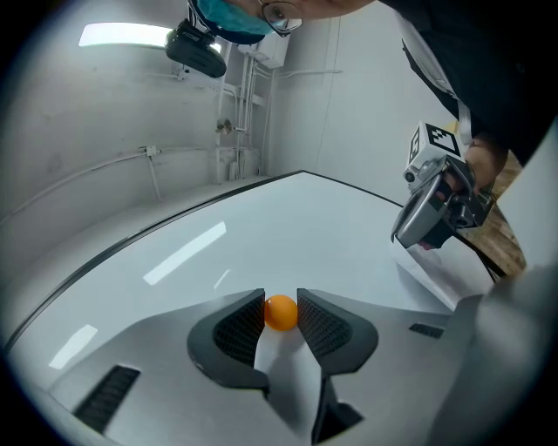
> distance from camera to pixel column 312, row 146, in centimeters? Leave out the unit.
184.3
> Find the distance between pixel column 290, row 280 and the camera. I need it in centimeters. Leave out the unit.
12.6
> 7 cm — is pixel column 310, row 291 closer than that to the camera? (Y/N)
N
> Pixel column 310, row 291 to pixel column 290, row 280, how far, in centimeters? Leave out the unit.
2.9
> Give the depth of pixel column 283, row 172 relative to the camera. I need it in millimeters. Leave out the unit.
2257
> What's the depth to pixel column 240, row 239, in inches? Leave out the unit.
6.6
